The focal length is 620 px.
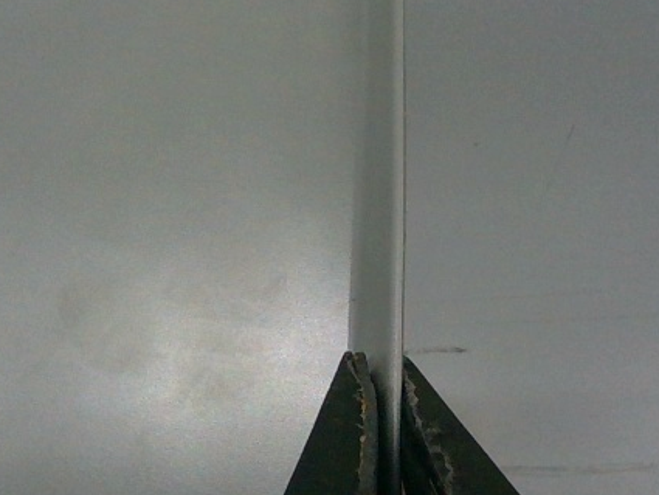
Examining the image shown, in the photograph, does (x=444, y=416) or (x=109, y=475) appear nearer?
(x=444, y=416)

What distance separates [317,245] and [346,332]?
0.056 feet

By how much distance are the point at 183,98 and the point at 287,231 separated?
0.128 ft

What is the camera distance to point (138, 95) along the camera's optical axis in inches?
5.19

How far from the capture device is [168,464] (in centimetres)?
10.8

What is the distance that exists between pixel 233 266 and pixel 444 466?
0.057 metres

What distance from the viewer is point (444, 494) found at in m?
0.071

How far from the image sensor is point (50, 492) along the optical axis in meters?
0.109

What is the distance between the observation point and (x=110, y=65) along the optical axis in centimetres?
13.6

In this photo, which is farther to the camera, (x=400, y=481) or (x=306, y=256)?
(x=306, y=256)

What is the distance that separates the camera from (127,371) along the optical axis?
0.113 m

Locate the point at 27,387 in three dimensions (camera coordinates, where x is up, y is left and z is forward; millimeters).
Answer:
(-26, 57, 115)

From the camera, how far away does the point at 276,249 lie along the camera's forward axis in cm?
11.5

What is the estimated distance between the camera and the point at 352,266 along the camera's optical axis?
0.384ft

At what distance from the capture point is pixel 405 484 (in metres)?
0.085

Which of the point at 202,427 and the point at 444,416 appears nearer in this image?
the point at 444,416

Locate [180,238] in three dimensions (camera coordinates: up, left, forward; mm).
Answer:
(2, 29, 120)

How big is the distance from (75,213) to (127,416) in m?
0.044

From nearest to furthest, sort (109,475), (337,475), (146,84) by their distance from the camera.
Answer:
1. (337,475)
2. (109,475)
3. (146,84)

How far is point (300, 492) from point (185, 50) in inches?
3.94

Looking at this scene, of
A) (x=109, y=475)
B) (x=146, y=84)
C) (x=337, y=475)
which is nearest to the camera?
(x=337, y=475)

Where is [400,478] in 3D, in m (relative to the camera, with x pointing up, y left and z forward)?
(-0.032, -0.010, 0.086)
